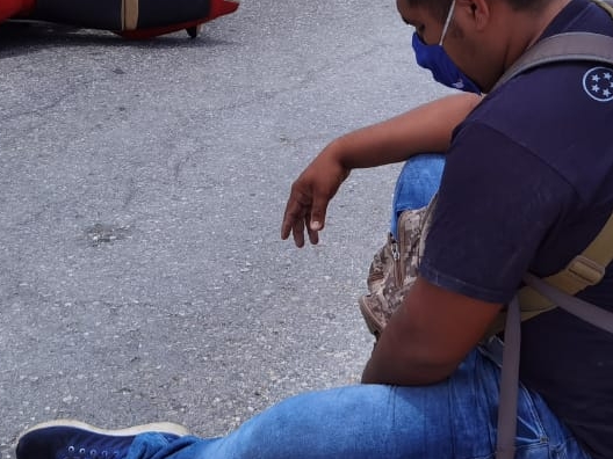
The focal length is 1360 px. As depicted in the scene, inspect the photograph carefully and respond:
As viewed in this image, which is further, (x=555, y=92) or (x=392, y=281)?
(x=392, y=281)

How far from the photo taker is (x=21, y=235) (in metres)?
4.26

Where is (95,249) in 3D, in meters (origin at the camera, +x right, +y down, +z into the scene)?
(-0.64, 0.06, 4.18)

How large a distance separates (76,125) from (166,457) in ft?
8.76

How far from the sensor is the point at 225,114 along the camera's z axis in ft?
18.0

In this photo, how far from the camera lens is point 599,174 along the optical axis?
7.16ft

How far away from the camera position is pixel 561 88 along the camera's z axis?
2.19m

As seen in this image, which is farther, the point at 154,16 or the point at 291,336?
the point at 154,16

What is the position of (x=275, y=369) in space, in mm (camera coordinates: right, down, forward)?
(-78, 353, 3501)

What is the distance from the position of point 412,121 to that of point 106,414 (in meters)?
1.03

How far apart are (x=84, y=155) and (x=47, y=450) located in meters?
2.17

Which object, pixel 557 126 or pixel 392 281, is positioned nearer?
pixel 557 126

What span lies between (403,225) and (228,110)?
292cm

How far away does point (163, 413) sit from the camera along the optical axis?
3277 millimetres

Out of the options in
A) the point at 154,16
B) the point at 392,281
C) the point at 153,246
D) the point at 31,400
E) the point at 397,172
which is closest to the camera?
the point at 392,281

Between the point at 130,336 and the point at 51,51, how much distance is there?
9.71ft

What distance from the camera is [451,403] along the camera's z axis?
247 cm

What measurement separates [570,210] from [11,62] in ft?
14.3

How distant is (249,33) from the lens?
6782mm

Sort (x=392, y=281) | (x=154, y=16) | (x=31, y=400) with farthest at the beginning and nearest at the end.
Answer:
(x=154, y=16)
(x=31, y=400)
(x=392, y=281)

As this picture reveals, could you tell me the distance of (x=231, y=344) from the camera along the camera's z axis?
362 centimetres

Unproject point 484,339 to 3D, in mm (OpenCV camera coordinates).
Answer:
(319, 195, 2464)

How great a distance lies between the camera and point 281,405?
2609 mm
